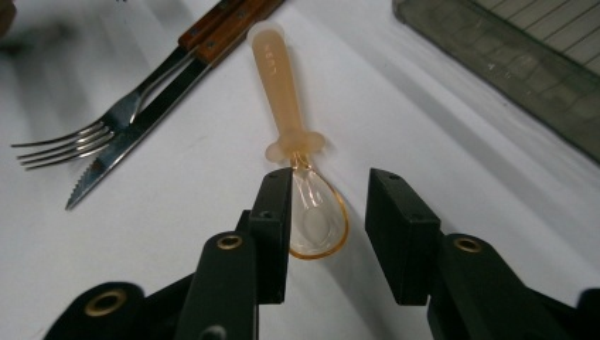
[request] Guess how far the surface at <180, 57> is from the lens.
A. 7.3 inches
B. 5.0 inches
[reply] A. 7.3 inches
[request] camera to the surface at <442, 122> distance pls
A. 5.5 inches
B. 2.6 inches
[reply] A. 5.5 inches
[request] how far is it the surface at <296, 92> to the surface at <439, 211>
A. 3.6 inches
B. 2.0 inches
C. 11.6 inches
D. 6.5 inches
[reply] A. 3.6 inches
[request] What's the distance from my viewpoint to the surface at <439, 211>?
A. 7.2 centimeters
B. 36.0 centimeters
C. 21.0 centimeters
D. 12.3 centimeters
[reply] D. 12.3 centimeters
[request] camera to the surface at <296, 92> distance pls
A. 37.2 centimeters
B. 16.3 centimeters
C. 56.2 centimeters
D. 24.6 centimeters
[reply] B. 16.3 centimeters
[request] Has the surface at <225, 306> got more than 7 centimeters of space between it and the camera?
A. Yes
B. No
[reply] B. No
